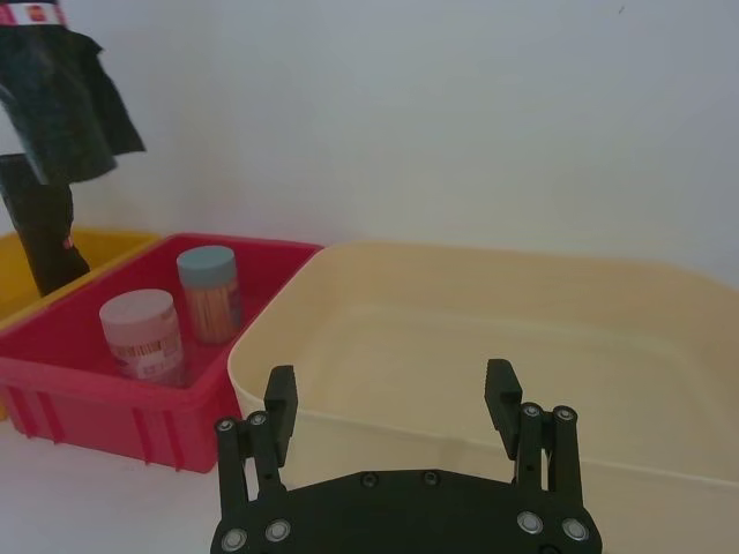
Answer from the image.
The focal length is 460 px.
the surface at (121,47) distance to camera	17 in.
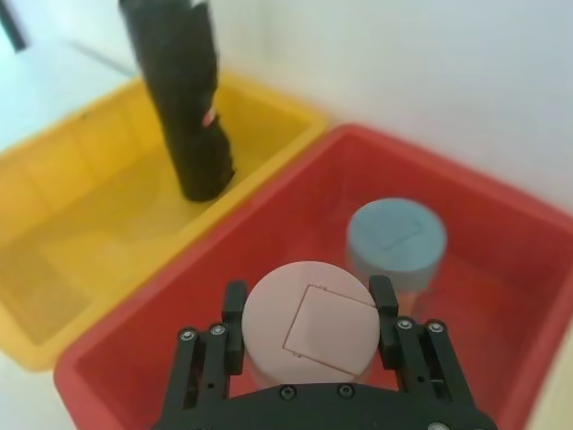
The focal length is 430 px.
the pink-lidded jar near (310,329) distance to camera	6 in.
